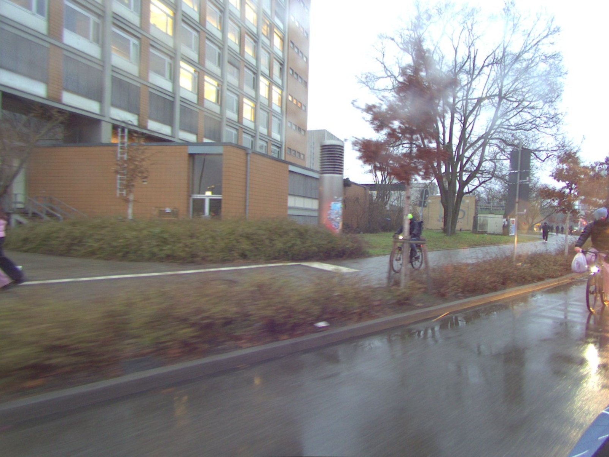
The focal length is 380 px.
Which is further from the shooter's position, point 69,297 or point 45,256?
point 45,256

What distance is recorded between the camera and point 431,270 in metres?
9.33

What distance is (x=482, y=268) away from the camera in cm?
996

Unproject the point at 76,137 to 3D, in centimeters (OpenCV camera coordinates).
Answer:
(-1594, -612, 2664)

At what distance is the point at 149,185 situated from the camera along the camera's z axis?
825 inches

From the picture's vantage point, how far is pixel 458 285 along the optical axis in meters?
8.65

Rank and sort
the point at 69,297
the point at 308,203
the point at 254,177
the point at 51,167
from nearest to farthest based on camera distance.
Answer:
the point at 69,297 → the point at 254,177 → the point at 51,167 → the point at 308,203

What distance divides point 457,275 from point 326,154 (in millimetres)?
7169

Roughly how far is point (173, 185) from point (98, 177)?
5.06 m

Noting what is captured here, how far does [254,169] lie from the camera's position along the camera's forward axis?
21.6 m

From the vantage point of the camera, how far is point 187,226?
1241 centimetres

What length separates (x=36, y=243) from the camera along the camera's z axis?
1306cm

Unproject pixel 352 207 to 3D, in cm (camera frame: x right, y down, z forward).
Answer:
(465, -198, 3667)

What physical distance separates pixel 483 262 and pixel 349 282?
4564 mm

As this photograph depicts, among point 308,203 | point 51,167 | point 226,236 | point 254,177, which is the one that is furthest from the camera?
point 308,203

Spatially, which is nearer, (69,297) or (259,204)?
(69,297)

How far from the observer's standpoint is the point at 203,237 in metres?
11.6

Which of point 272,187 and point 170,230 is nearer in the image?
point 170,230

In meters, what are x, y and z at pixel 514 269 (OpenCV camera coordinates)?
(5.48, 1.02, 9.75)

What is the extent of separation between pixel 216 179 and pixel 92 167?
7035mm

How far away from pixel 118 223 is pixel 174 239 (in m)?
2.34

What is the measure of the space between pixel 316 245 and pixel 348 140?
242 inches

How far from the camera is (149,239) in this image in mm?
11753
